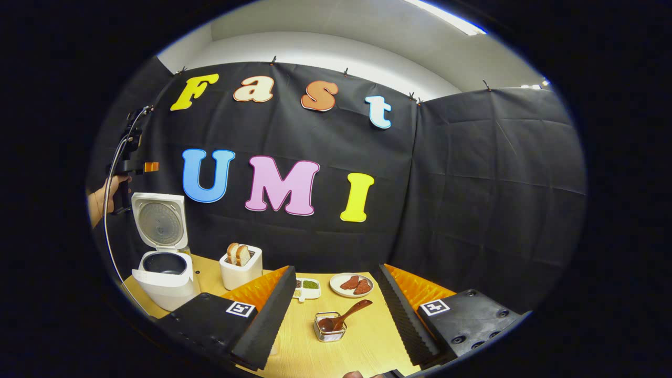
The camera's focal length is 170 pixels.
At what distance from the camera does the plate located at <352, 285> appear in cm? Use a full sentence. The photo places the plate located at <352, 285> at a depth of 64.8 cm.
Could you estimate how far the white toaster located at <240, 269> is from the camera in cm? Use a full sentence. The white toaster located at <240, 269> sits 45.7 cm from the camera.
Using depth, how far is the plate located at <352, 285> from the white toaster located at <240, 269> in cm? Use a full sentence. Measured point to point, the plate located at <352, 285> and the white toaster located at <240, 269> are 47.3 cm apart.
